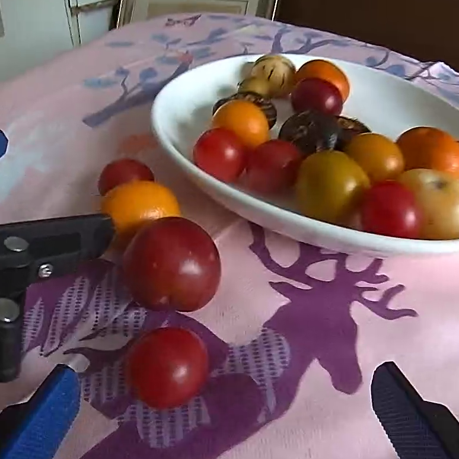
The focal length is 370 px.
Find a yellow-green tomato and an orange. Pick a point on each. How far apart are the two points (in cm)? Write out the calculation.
Yellow-green tomato: at (331, 185), depth ≈ 15.8 cm
Orange: at (427, 147), depth ≈ 17.7 cm
Difference across the image ≈ 7.2 cm
Depth difference = 17.7 − 15.8 = 1.9 cm
Straight-line distance = √(difference across the image² + depth difference²) = √(7.2² + 1.9²) = 7.4 cm
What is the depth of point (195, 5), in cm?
100.1
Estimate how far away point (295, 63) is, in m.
0.29
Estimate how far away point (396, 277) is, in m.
0.17
